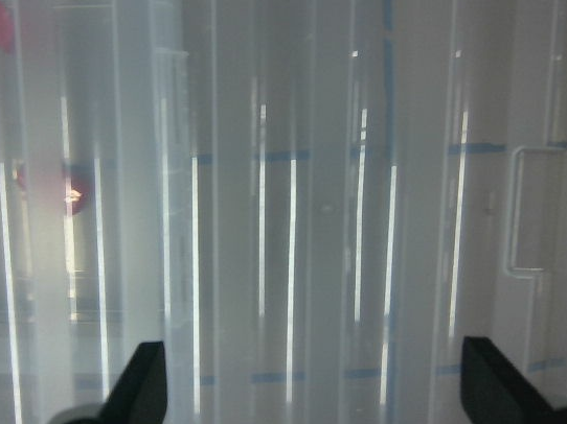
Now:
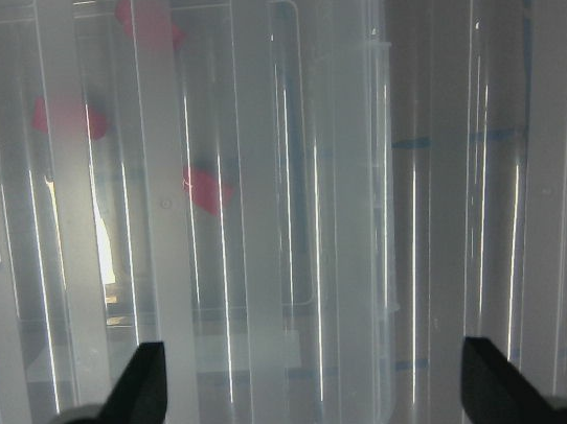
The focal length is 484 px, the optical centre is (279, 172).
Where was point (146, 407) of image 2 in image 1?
on the gripper
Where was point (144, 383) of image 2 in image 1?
on the gripper
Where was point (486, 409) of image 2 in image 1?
on the gripper
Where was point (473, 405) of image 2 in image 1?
on the gripper
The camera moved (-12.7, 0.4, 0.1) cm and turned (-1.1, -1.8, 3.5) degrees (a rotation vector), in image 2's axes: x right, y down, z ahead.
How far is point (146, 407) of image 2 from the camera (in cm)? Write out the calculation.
In image 1: it moves with the camera, so can't triangulate
Depth by eye ≈ 12.7 cm
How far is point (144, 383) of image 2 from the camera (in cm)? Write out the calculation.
In image 1: it moves with the camera, so can't triangulate
Depth by eye ≈ 12.5 cm
